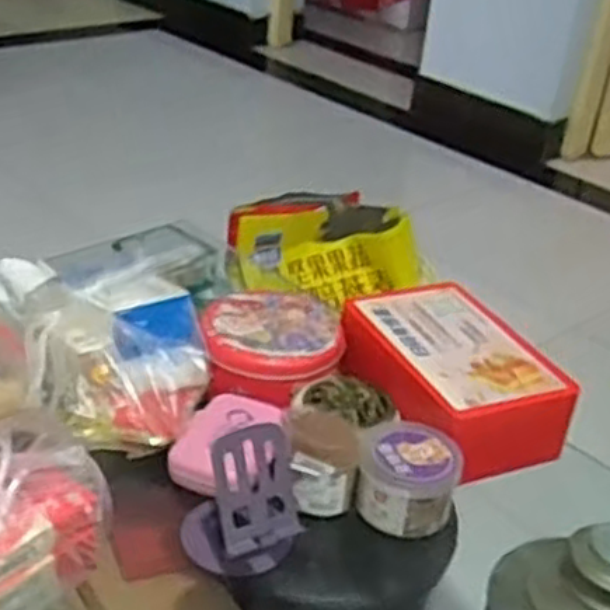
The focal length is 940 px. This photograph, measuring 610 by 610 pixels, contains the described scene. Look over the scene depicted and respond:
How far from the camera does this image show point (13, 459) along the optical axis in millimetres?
607

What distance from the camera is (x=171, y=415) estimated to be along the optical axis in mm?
764

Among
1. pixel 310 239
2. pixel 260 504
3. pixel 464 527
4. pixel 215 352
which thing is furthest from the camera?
pixel 464 527

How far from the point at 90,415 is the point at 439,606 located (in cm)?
81.8

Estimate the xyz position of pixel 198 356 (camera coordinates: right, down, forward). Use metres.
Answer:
(-0.095, 0.046, 0.832)

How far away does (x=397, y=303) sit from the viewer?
893mm

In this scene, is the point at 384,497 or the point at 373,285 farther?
the point at 373,285

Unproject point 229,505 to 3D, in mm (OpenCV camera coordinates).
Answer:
(-53, 141, 651)

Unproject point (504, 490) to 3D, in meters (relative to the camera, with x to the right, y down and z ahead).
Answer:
(0.310, 0.288, 1.457)

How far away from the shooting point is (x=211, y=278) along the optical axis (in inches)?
41.22

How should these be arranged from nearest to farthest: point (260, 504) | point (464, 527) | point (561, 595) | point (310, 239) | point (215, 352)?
1. point (260, 504)
2. point (561, 595)
3. point (215, 352)
4. point (310, 239)
5. point (464, 527)

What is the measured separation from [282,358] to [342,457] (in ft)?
0.446

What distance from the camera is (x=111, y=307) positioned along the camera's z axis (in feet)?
2.701

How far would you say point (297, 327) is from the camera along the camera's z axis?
33.70 inches

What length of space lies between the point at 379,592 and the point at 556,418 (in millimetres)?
208

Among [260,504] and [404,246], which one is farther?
[404,246]

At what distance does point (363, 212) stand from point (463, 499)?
48.7 cm

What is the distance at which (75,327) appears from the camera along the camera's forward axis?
81.3cm

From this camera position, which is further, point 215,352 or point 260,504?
point 215,352

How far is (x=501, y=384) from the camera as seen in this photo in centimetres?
79.1

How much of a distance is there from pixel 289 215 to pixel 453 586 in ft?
2.027

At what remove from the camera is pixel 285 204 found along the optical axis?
4.335 ft

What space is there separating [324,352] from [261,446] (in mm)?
191
